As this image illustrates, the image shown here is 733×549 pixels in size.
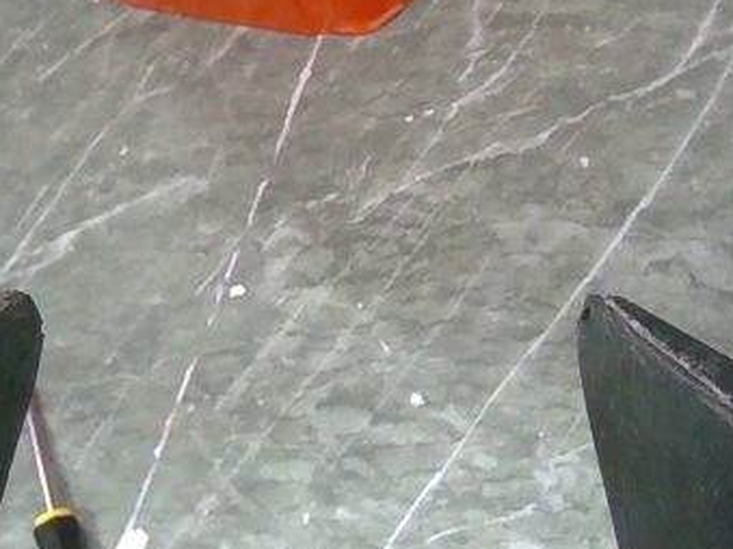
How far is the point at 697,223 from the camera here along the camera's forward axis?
0.40 m

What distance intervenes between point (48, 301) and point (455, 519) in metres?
0.26

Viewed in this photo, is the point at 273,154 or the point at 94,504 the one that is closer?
the point at 94,504

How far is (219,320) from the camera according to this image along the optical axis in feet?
1.52

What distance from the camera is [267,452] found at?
16.81 inches

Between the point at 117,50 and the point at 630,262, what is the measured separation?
1.130 ft

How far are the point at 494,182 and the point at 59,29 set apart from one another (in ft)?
1.08

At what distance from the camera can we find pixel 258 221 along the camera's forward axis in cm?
48.0

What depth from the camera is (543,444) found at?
38.4 centimetres

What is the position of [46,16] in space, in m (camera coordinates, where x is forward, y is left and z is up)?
(0.611, 0.215, 0.173)

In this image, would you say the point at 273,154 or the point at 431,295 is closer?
the point at 431,295

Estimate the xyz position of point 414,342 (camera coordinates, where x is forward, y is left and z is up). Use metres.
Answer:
(0.422, -0.021, -0.030)

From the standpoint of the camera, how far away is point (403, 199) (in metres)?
0.45

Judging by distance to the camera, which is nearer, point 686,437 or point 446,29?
point 686,437

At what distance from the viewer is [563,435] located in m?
0.38

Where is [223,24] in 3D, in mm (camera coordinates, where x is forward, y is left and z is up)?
(547, 85, 149)

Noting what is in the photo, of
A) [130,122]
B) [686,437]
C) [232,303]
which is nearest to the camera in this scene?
[686,437]

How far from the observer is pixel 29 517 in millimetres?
459

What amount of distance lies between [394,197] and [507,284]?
74 mm

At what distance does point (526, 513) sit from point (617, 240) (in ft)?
0.40

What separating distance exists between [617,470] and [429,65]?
14.65 inches

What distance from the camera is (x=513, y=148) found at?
17.43 inches

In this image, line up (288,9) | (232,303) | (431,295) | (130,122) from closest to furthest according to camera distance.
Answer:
1. (431,295)
2. (232,303)
3. (288,9)
4. (130,122)
